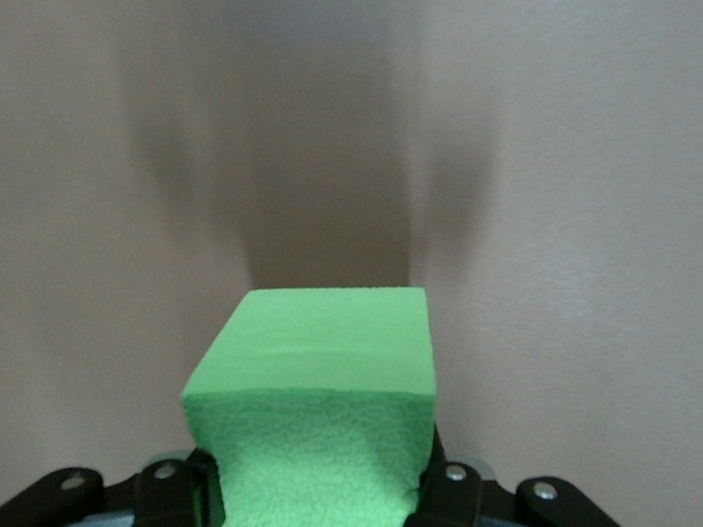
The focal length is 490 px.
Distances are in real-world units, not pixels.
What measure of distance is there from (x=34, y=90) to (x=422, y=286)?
18.6 centimetres

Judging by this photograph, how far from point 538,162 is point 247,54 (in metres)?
0.118

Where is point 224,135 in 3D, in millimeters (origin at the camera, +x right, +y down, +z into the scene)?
(-52, -52, 199)

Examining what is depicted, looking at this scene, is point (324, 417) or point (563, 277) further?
point (563, 277)

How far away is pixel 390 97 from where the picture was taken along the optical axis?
182 millimetres

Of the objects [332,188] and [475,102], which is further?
[332,188]

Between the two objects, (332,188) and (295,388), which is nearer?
(295,388)

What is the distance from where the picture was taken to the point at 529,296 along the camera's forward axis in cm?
19.4

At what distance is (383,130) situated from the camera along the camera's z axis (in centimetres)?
18.6

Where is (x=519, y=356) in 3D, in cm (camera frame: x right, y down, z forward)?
(7.1, 3.9, 20.2)

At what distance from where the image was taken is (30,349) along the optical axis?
0.253 metres

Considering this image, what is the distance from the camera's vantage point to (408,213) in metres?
0.193

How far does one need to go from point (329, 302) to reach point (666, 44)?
0.464 feet

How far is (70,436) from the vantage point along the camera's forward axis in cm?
26.6

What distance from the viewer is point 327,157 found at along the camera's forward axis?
19.3cm

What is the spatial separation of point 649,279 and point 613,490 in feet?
0.324

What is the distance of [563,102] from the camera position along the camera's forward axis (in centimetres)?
17.0

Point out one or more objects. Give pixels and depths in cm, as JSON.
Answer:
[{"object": "green block", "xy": [322, 426], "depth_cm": 11.0}]
